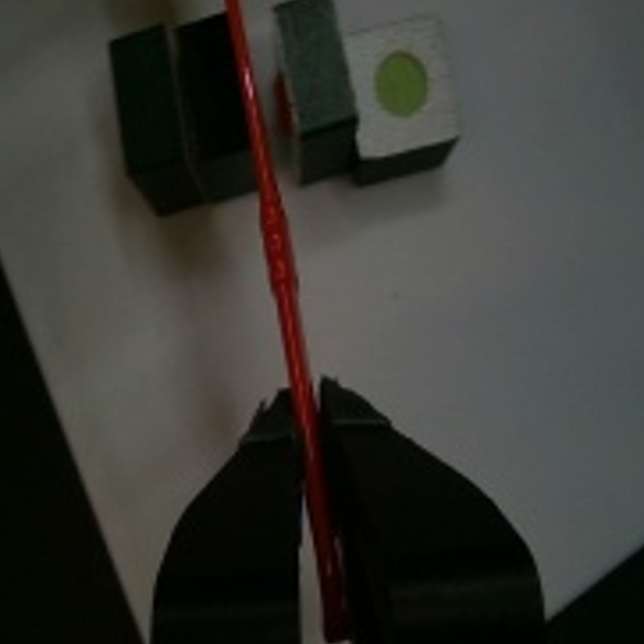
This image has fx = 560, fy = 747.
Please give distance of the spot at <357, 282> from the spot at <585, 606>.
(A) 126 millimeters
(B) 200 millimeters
A
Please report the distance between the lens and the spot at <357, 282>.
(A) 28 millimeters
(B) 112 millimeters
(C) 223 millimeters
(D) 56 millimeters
C
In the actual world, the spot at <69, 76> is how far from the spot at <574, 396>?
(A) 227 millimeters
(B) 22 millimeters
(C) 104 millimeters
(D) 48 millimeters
A
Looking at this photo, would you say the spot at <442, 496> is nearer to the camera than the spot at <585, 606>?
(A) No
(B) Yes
B
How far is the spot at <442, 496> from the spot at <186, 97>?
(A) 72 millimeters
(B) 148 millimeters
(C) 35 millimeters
B
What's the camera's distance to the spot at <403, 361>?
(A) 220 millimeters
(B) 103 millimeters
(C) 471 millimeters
A
